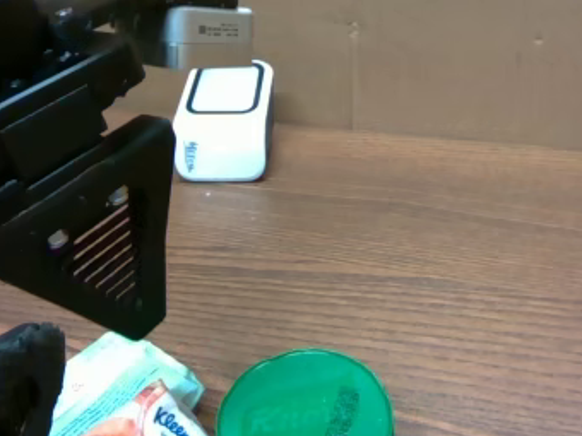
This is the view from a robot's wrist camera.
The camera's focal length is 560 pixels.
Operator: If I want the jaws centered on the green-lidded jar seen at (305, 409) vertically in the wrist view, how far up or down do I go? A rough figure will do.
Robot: Moving 103 millimetres down aligns it.
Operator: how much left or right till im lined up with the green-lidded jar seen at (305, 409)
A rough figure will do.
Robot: For the green-lidded jar seen at (305, 409): 9 millimetres left.
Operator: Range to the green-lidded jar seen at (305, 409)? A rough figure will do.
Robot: Estimated at 208 millimetres.
